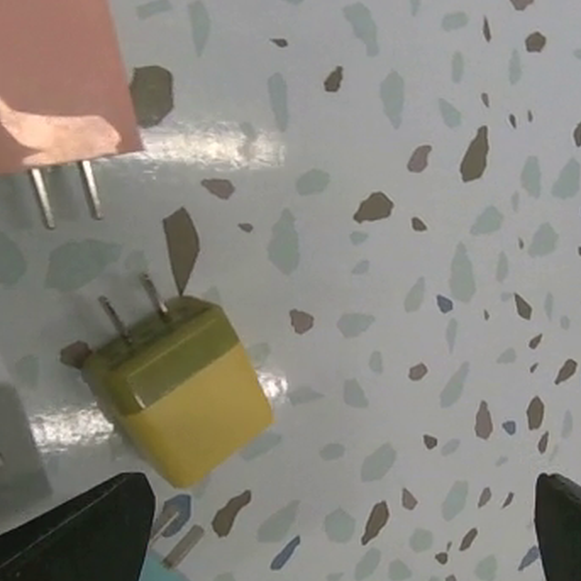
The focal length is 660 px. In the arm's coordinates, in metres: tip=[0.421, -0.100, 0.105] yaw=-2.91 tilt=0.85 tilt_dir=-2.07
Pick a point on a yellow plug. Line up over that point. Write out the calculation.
Yellow plug: at (175, 381)
Spot straight below the gripper: (214, 411)
Gap right in the picture: about -0.012 m
Gap up in the picture: about 0.011 m
Picture right, in the arm's axes = (cos(yaw), sin(yaw)) = (cos(-2.91), sin(-2.91)) = (-0.973, -0.230)
Picture up, in the arm's axes = (-sin(yaw), cos(yaw)) = (0.230, -0.973)
Move = gap right * picture right + gap up * picture up = -0.012 * (-0.973, -0.230) + 0.011 * (0.230, -0.973) = (0.014, -0.008) m
New position = tip + move = (0.421, -0.100) + (0.014, -0.008) = (0.435, -0.108) m
Distance to move = sqrt(0.014^2 + (-0.008)^2) = 0.016 m
Lined up before the move (within 0.02 m)? 0.016 < 0.02, so yes
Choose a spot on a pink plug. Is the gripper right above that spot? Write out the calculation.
Pink plug: at (29, 82)
Spot straight below the gripper: (214, 411)
Gap right in the picture: about -0.042 m
Gap up in the picture: about 0.088 m
Picture right, in the arm's axes = (cos(yaw), sin(yaw)) = (cos(-2.91), sin(-2.91)) = (-0.973, -0.230)
Picture up, in the arm's axes = (-sin(yaw), cos(yaw)) = (0.230, -0.973)
Move = gap right * picture right + gap up * picture up = -0.042 * (-0.973, -0.230) + 0.088 * (0.230, -0.973) = (0.061, -0.076) m
New position = tip + move = (0.421, -0.100) + (0.061, -0.076) = (0.482, -0.176) m
Distance to move = sqrt(0.061^2 + (-0.076)^2) = 0.097 m
Lined up (within 0.02 m)? 0.097 >= 0.02, so no
